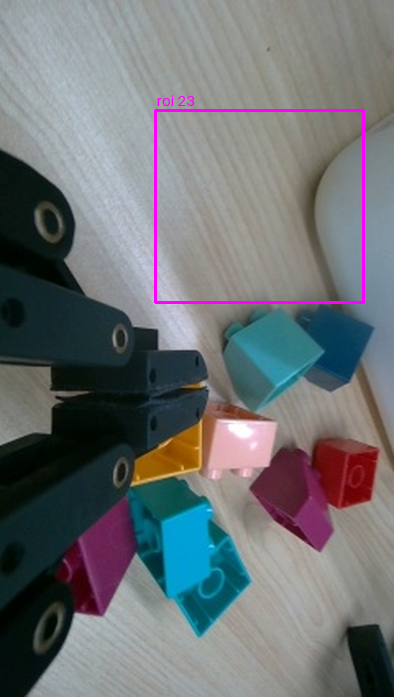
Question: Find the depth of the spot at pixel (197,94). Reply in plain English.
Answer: Roughly 14.4 cm.

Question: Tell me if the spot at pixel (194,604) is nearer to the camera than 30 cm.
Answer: Yes.

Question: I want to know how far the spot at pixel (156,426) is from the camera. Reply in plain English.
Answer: 8.1 cm or so.

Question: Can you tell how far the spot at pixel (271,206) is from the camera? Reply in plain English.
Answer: The depth is 17.1 cm.

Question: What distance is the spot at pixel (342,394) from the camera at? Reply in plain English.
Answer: 21.8 cm, roughly.

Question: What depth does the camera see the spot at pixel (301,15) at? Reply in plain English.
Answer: 16.8 cm from the camera.

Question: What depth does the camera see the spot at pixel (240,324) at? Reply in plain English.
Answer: 16.1 cm or so.

